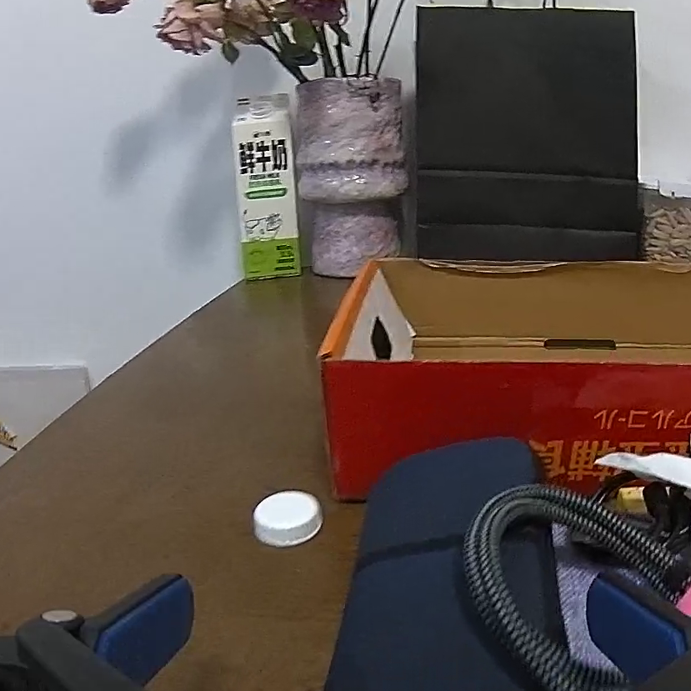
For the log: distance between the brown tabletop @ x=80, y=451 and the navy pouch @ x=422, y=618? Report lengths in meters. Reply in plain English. The navy pouch @ x=422, y=618 lies at a distance from the brown tabletop @ x=80, y=451 of about 0.276 m.
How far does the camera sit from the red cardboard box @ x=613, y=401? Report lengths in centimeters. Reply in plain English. The red cardboard box @ x=613, y=401 has a depth from the camera of 25.7 cm.
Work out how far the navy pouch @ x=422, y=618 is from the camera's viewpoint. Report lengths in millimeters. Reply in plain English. The camera is separated from the navy pouch @ x=422, y=618 by 177 mm.
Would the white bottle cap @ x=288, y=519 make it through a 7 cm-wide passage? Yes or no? yes
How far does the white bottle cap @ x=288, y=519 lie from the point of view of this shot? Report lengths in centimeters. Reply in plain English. The z-distance from the camera to the white bottle cap @ x=288, y=519 is 26.9 cm.
